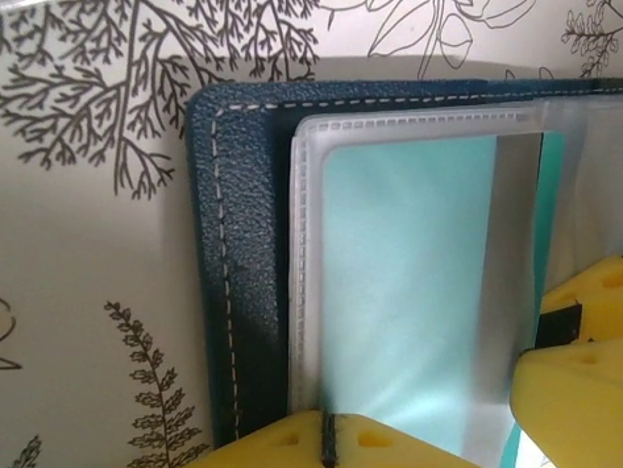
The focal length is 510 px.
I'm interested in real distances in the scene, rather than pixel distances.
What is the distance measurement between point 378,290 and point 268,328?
0.02 m

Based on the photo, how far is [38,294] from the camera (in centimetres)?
6.8

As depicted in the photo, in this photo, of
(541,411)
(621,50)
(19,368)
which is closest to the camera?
(19,368)

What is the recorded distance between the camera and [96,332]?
7.3 cm

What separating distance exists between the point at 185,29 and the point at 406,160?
0.04m

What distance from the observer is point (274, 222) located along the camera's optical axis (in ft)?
0.26

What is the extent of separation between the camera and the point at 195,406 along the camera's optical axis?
8.4 cm

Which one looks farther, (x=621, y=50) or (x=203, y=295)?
(x=621, y=50)

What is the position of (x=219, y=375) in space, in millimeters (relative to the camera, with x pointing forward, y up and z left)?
(82, -23, 15)

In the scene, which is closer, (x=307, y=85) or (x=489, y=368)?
(x=307, y=85)

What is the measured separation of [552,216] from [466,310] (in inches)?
1.28

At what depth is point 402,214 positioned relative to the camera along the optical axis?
0.289 ft

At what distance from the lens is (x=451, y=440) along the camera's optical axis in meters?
0.11

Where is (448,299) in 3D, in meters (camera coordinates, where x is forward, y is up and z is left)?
(0.099, -0.013, -0.026)

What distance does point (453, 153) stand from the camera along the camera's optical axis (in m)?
0.09

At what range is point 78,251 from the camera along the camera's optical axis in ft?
0.23

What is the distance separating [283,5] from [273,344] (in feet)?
0.17

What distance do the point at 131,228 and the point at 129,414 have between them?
0.03 meters

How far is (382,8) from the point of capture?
0.292ft

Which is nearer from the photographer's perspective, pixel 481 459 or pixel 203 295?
pixel 203 295

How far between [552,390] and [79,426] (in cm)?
8.3

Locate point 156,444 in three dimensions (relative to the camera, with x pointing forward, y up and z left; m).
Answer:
(0.081, -0.034, 0.025)

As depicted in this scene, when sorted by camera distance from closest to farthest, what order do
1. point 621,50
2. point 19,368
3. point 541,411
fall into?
point 19,368, point 541,411, point 621,50
